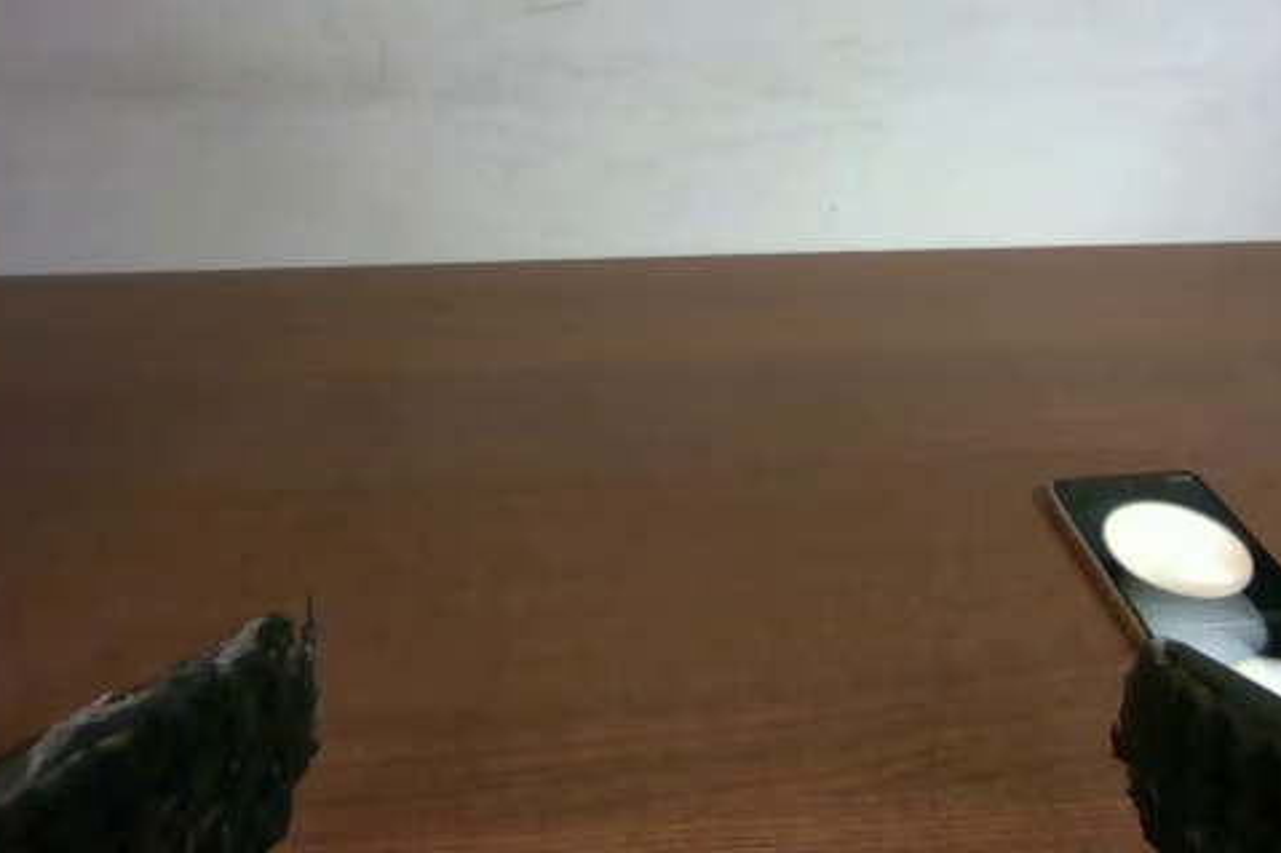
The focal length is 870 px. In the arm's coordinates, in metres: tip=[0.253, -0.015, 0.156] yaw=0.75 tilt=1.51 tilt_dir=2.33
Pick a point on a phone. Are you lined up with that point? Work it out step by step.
Phone: pixel (1204, 594)
Spot straight below the gripper: below the picture
Offset right in the picture ≈ 0.180 m
Offset up in the picture ≈ 0.183 m
Picture right, in the arm's axes = (cos(yaw), sin(yaw)) = (cos(0.75), sin(0.75)) = (0.732, 0.682)
Picture up, in the arm's axes = (-sin(yaw), cos(yaw)) = (-0.682, 0.732)
Move = offset right * picture right + offset up * picture up = 0.180 * (0.732, 0.682) + 0.183 * (-0.682, 0.732) = (0.007, 0.257) m
New position = tip + move = (0.253, -0.015) + (0.007, 0.257) = (0.260, 0.242) m
Distance to move = sqrt(0.007^2 + 0.257^2) = 0.257 m
Lined up (within 0.02 m)? 0.257 >= 0.02, so no
